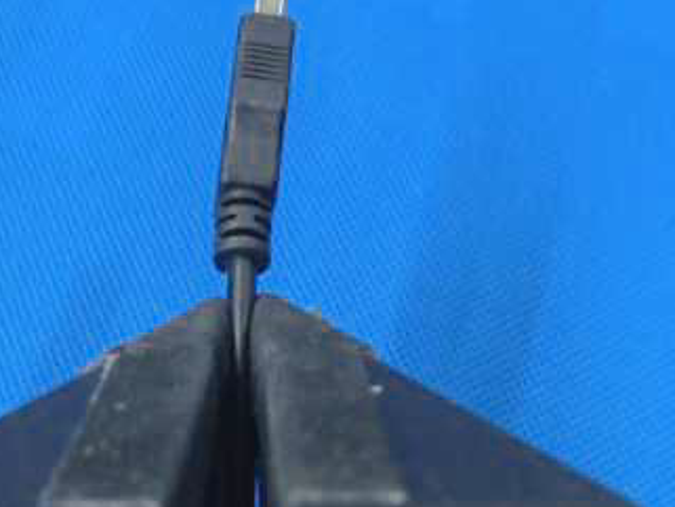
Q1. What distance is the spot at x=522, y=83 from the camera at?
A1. 0.271 m.

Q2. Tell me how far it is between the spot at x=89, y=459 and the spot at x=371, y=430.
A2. 0.022 m.

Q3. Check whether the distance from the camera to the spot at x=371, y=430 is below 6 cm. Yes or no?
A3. No.

